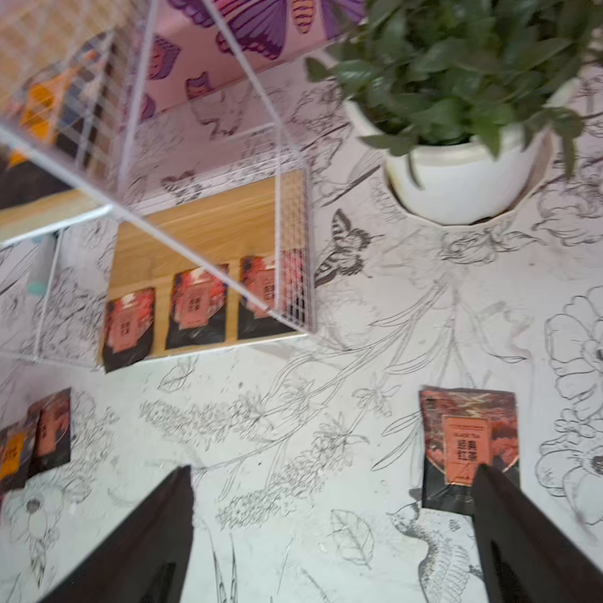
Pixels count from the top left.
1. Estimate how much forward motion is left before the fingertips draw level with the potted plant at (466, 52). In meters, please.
About 0.150 m.
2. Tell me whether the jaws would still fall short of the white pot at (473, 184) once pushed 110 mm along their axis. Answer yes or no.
Yes.
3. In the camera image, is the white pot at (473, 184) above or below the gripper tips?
Above.
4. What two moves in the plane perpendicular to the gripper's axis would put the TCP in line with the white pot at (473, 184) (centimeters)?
10.8 cm to the right and 2.9 cm up.
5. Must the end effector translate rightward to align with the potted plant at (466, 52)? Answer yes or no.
Yes.
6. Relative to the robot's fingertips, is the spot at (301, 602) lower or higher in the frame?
Lower.
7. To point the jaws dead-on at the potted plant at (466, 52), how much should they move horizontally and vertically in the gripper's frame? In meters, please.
0.067 m to the right and 0.106 m up.
